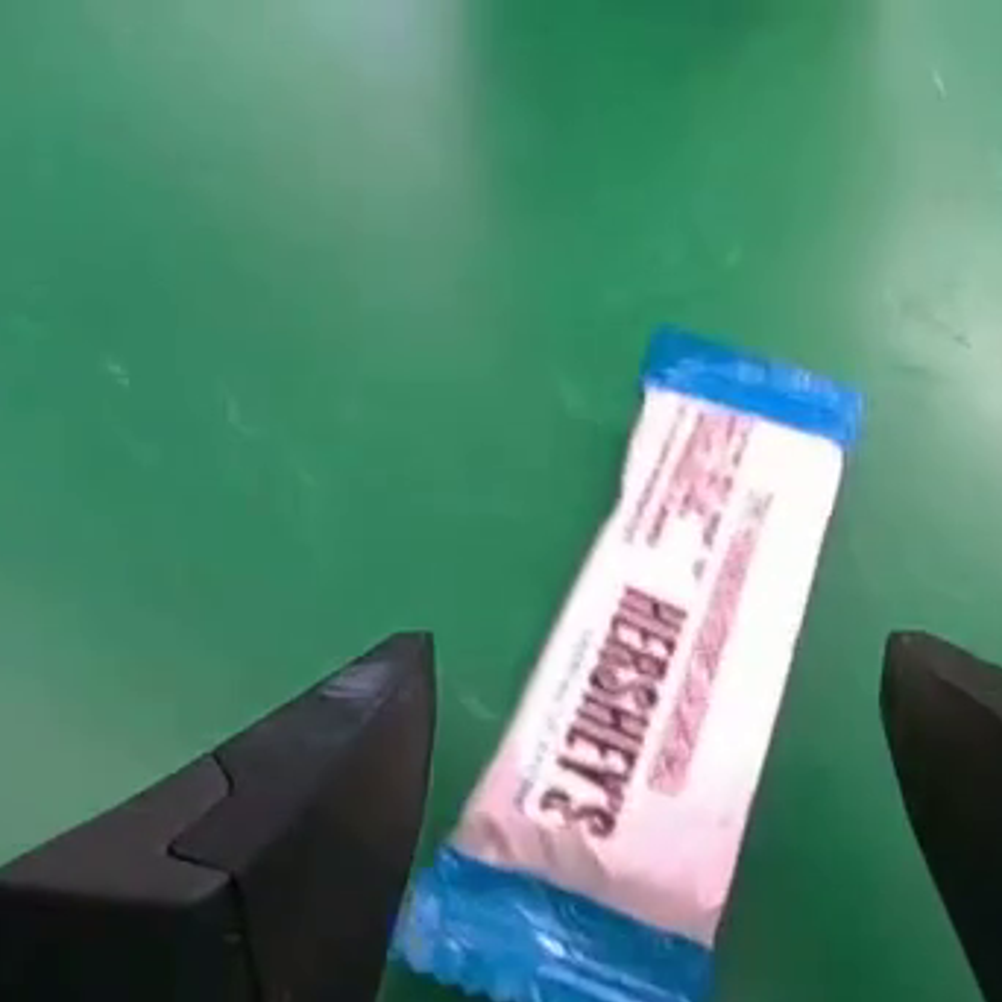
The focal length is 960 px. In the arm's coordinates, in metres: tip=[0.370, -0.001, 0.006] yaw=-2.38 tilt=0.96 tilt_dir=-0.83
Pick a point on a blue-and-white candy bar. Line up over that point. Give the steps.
Blue-and-white candy bar: at (643, 689)
Where the gripper would land: (676, 724)
Error right in the image ≈ -0.004 m
Error up in the image ≈ 0.005 m
Image right, in the arm's axes = (cos(yaw), sin(yaw)) = (cos(-2.38), sin(-2.38)) = (-0.724, -0.690)
Image up, in the arm's axes = (-sin(yaw), cos(yaw)) = (0.690, -0.724)
Move = error right × image right + error up × image up = -0.004 × (-0.724, -0.690) + 0.005 × (0.690, -0.724) = (0.006, -0.001) m
Goal = tip + move = (0.370, -0.001) + (0.006, -0.001) = (0.376, -0.002) m
Distance to move = √(0.006² + (-0.001)²) = 0.006 m
Lined up already (within 0.02 m)? 0.006 < 0.02, so yes
